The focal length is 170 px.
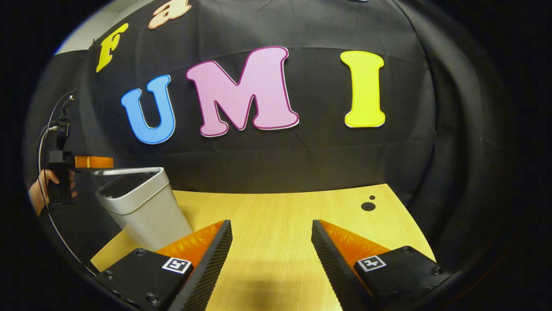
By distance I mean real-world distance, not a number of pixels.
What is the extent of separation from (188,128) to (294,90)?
1.386 ft

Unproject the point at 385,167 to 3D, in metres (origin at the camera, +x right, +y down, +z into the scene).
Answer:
(0.469, 0.056, 0.609)

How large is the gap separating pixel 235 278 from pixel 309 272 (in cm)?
19.3

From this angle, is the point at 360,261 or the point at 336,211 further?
the point at 336,211

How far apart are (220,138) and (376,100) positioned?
23.54 inches

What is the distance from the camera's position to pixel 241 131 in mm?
579

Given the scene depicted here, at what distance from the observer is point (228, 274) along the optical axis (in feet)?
1.065

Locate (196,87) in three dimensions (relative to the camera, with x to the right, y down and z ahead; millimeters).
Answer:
(-281, -280, 506)

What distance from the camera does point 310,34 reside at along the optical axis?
41.8 centimetres

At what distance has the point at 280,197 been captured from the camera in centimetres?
68.4

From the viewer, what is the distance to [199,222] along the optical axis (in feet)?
1.817

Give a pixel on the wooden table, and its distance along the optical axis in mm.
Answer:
(283, 215), 574 mm

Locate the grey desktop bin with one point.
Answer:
[147,215]

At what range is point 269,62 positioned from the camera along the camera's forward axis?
0.462 m

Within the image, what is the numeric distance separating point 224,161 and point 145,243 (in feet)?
1.504

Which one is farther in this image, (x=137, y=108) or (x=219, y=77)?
(x=137, y=108)

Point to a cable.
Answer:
[40,142]

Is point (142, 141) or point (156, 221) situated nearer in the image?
point (156, 221)

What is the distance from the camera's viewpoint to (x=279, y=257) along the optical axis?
0.385m

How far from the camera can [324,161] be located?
24.25 inches
